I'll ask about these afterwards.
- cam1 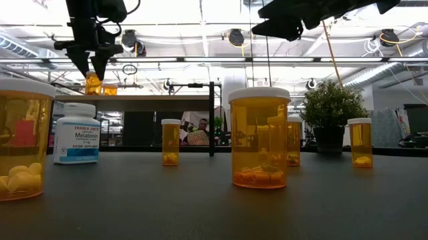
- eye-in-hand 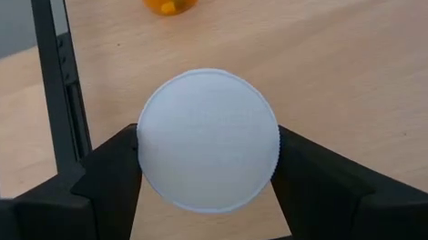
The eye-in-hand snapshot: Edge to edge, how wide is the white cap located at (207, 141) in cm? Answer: 4.4 centimetres
